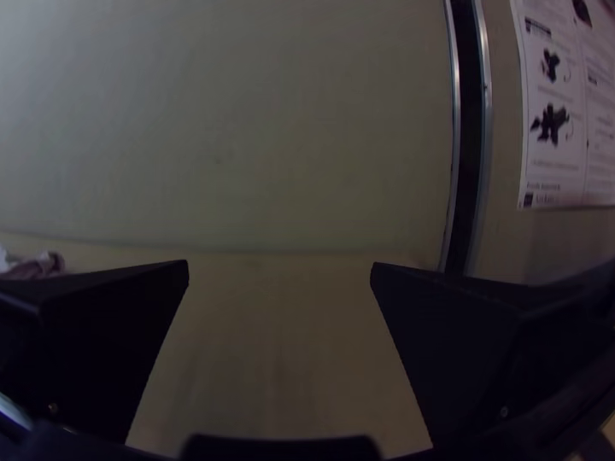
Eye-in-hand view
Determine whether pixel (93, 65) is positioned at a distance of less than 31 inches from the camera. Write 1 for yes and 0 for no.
1
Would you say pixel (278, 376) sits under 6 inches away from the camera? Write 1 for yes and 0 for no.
0
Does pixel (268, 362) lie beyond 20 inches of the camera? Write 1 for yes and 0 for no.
0
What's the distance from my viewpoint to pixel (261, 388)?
10.1 inches, roughly.
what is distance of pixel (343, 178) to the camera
I'd say 22.2 inches.
